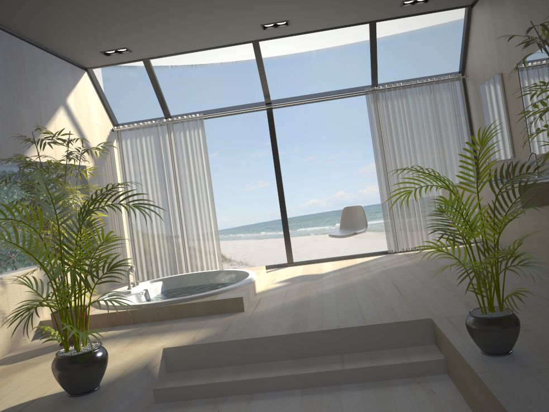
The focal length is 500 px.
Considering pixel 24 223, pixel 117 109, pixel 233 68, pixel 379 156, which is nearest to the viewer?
pixel 24 223

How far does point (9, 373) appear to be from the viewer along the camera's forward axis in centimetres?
343

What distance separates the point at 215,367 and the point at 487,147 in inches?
160

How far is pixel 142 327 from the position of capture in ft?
13.8

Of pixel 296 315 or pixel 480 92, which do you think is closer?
pixel 296 315

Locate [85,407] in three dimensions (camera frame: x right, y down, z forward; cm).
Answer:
(-97, 103, 264)

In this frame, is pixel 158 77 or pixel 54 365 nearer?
pixel 54 365

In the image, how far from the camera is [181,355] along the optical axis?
11.5 feet

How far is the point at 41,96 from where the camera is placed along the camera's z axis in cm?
485

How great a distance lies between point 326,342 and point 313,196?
13.3 metres

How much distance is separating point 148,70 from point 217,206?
10542mm

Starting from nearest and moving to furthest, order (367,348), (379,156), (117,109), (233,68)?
(367,348)
(379,156)
(117,109)
(233,68)

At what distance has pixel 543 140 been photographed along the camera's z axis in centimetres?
427

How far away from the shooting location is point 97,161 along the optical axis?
19.4 ft

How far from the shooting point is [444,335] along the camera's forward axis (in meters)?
2.97

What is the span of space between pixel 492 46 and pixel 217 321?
153 inches

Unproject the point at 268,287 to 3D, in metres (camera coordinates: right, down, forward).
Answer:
(-0.06, 0.84, 5.18)

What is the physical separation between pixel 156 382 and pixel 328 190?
44.6ft

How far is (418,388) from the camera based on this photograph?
2930 mm

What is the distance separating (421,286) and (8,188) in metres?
3.64

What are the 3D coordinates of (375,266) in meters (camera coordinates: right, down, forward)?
(1.12, 0.67, 5.55)

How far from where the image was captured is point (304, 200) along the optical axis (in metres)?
16.6

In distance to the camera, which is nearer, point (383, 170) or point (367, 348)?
point (367, 348)
